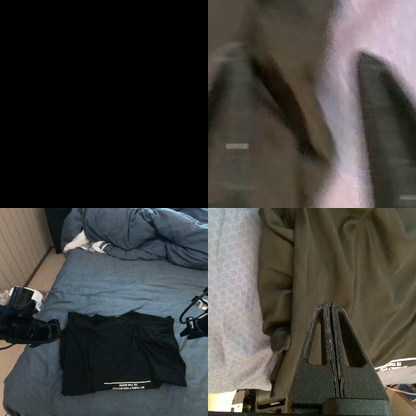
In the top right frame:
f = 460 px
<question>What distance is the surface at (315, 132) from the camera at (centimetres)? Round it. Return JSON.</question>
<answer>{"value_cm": 21}</answer>
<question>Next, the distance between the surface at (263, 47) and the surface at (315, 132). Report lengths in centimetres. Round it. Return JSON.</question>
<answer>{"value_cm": 5}</answer>
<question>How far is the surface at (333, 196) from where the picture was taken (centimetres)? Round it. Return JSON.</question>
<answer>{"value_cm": 25}</answer>
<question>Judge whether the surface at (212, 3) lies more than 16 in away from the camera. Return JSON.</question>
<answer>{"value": false}</answer>
